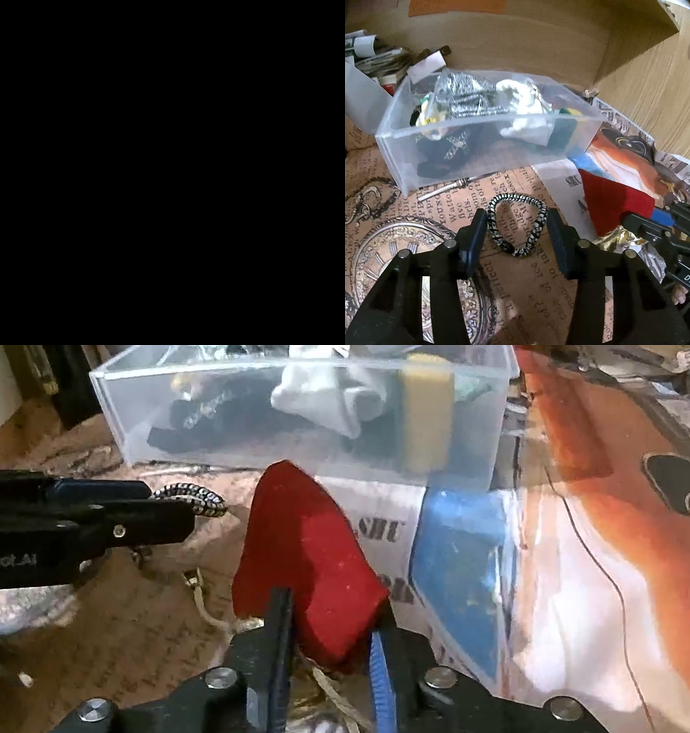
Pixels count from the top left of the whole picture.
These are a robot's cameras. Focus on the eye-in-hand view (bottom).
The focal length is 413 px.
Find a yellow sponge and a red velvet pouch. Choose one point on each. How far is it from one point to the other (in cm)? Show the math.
Yellow sponge: pixel (427, 419), depth ~ 19.3 cm
Red velvet pouch: pixel (310, 565), depth ~ 12.1 cm
Difference in the image plane ~ 7.9 cm
Depth difference = 19.3 - 12.1 = 7.2 cm
Distance = sqrt(difference in the image plane**2 + depth difference**2) = sqrt(7.9**2 + 7.2**2) = 10.7 cm
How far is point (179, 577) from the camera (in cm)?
18.2
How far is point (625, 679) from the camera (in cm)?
10.5
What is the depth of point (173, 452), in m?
0.265
